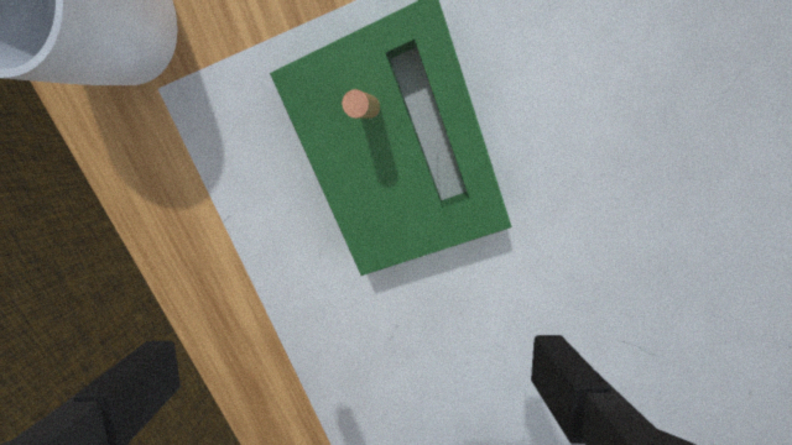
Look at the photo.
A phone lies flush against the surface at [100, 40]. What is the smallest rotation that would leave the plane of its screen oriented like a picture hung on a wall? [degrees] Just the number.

1

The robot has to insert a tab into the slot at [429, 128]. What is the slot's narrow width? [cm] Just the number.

1

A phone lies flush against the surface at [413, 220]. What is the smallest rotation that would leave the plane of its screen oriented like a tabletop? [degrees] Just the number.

0

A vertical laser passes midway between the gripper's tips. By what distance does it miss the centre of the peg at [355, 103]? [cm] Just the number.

7

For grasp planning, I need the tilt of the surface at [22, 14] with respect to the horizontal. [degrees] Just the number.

86

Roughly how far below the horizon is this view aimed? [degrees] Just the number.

72

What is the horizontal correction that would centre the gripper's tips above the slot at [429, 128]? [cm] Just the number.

6

